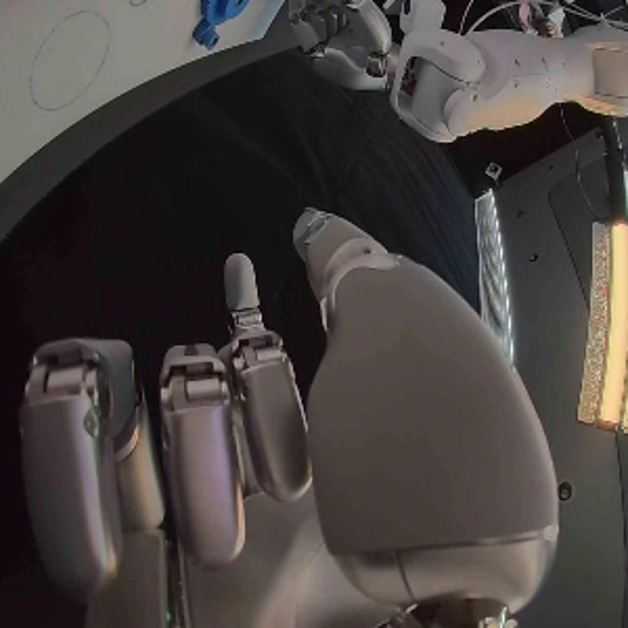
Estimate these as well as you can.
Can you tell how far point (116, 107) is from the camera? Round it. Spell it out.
nineteen centimetres
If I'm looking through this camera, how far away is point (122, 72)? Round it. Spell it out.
seventeen centimetres
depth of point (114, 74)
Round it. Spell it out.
seventeen centimetres
